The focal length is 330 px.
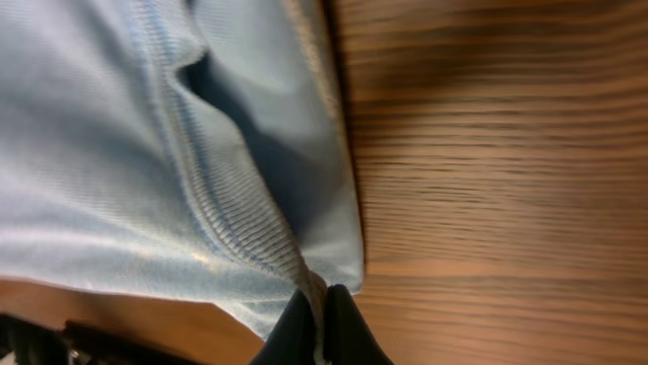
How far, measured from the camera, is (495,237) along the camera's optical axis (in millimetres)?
121

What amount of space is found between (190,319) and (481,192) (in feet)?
0.886

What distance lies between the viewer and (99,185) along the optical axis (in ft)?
0.524

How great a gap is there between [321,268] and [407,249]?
1.57 inches

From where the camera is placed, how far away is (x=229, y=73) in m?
0.110

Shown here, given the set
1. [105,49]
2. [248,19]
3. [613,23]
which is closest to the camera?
[613,23]

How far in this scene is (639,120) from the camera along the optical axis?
0.274 ft

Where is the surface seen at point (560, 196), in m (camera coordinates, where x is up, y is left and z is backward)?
(-0.005, -0.076, -0.103)

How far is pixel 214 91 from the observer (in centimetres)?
11.6

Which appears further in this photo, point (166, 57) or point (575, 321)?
point (575, 321)

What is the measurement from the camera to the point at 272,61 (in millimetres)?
102

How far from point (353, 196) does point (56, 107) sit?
0.136m

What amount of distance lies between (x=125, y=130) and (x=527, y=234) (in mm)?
161

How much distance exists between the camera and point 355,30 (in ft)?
0.314

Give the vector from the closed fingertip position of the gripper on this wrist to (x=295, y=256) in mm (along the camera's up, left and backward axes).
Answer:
(9, 9, -19)

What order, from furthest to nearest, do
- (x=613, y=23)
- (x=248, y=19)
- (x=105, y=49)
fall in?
(x=105, y=49), (x=248, y=19), (x=613, y=23)

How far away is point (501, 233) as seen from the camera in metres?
0.119

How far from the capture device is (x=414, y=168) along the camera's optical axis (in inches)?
4.57

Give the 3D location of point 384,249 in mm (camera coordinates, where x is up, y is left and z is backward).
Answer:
(-30, -28, -146)

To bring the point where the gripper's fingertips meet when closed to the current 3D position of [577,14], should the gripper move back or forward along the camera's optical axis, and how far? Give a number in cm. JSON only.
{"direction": "back", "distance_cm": 1.9}

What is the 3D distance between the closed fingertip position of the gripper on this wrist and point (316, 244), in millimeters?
49

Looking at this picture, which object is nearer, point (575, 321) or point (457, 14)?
point (457, 14)

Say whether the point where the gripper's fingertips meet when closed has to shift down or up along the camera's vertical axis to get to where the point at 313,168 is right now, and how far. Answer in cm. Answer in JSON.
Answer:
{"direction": "up", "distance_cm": 3.9}

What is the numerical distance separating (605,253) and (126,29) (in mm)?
178

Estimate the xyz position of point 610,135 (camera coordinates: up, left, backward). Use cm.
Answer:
(1.2, -7.8, -8.8)

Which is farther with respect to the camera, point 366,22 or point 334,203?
point 334,203
